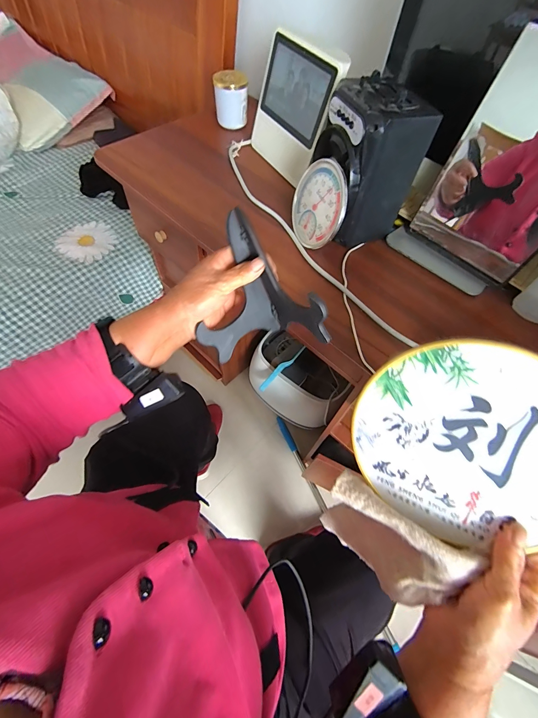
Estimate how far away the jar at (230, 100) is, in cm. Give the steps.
Edges: (230, 69), (230, 130)
Real size ≈ 13.5 cm
Apparent size = 130 - 69 = 61 px
Focal length ≈ 310 px
Distance = focal length · real size / apparent size = 310 · 13.5 / 61 = 68.6 cm
